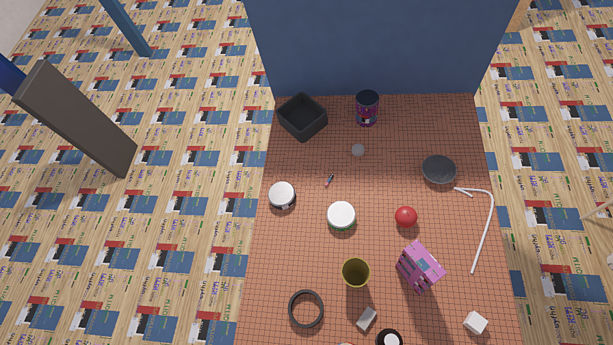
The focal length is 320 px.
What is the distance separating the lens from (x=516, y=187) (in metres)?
1.657

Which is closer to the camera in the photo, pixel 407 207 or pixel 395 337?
pixel 395 337

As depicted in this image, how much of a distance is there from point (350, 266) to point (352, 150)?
0.362 meters

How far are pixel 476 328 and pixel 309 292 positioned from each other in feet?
1.303

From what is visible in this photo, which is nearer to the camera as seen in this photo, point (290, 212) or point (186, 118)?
point (290, 212)

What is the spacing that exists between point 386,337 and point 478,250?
361 mm

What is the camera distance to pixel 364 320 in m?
0.795

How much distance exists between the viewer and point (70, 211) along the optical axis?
1.942 metres

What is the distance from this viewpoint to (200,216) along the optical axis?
181.2cm

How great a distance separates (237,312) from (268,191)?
2.811 feet

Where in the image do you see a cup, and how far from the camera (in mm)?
(356, 272), 863 mm

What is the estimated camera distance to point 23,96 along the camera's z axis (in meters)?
1.388

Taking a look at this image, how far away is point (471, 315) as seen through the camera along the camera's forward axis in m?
0.754

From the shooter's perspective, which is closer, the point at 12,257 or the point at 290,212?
the point at 290,212

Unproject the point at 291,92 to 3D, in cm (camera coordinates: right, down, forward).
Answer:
(-5.6, -29.4, 117.7)

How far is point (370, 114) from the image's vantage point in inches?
40.42

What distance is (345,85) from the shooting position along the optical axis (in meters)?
1.125

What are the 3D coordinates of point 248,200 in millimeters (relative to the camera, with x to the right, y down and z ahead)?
(-327, 157, 1822)

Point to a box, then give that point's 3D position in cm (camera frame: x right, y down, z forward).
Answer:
[419, 267], at (24.2, 20.2, 68.8)

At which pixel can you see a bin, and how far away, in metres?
[302, 117], 1.141 metres
